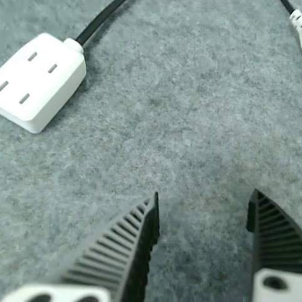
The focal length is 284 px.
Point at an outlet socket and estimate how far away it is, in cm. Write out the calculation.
Position in the image: (34, 82)
Opposite edges: (4, 117), (71, 39)
Span in pixels = √((71 − 4)² + (117 − 39)²) = 103 px
Actual span ≈ 5.1 cm
Depth = focal length × actual span ÷ span in pixels = 284 × 5.1 ÷ 103 = 14.1 cm
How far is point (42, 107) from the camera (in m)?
0.131
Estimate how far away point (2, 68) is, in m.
0.129
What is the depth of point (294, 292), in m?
0.076
